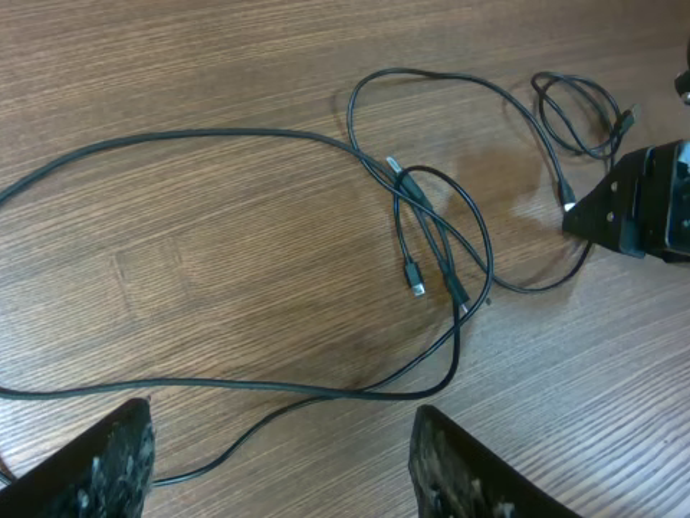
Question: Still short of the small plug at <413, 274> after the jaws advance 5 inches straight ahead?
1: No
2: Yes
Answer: 2

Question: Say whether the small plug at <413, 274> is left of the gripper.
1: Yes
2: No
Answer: 2

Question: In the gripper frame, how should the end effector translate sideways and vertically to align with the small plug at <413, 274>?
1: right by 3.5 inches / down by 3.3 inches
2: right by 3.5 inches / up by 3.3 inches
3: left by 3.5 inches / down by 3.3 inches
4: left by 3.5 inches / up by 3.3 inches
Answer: 1

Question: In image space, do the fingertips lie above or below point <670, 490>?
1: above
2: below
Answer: 1

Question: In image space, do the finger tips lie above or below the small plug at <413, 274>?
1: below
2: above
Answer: 1

